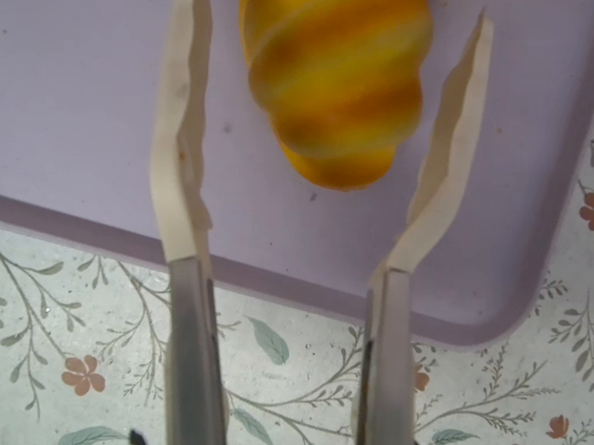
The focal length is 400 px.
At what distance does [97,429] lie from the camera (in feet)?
0.58

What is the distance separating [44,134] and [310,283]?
125 millimetres

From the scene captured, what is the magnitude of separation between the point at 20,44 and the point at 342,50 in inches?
5.08

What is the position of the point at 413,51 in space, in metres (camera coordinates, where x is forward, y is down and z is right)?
(0.131, -0.052, 0.038)

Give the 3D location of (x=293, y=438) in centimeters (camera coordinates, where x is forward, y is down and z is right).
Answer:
(18.7, 9.7, -0.2)

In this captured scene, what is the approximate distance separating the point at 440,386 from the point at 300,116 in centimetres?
14.1

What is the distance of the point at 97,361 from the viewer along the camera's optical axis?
6.90 inches

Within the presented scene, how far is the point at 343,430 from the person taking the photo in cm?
18.9

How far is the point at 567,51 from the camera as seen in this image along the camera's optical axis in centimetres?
18.2

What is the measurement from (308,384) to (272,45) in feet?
0.45

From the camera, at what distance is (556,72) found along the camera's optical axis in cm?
18.2

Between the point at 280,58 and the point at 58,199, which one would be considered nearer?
the point at 280,58

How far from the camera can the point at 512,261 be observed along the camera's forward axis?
18.8 cm

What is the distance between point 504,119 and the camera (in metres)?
0.18

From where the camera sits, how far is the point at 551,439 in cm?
20.1

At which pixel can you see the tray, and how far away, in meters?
(41, 103), 0.161 meters

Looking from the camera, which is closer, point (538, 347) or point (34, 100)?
point (34, 100)

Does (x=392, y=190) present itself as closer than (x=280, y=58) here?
No
